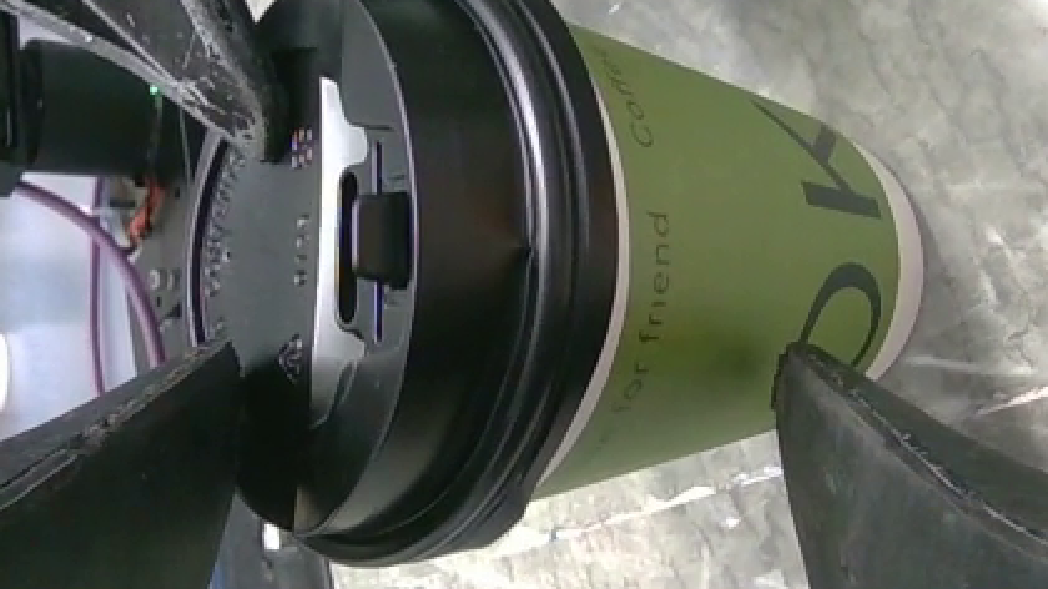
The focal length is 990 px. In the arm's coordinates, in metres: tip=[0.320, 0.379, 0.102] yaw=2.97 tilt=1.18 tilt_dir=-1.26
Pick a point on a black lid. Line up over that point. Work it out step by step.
Black lid: at (420, 340)
Spot straight below the gripper: (513, 363)
Gap right in the picture: about 0.024 m (measured parallel to the ground, though from here the point appears left of the landing spot)
Gap up in the picture: about 0.004 m
Picture right, in the arm's axes = (cos(yaw), sin(yaw)) = (cos(2.97), sin(2.97)) = (-0.985, 0.171)
Picture up, in the arm's axes = (-sin(yaw), cos(yaw)) = (-0.171, -0.985)
Move = gap right * picture right + gap up * picture up = 0.024 * (-0.985, 0.171) + 0.004 * (-0.171, -0.985) = (-0.024, 0.000) m
Goal = tip + move = (0.320, 0.379) + (-0.024, 0.000) = (0.296, 0.379) m
Length of the move = sqrt((-0.024)^2 + 0.000^2) = 0.024 m
Lined up already (within 0.02 m)? 0.024 >= 0.02, so no
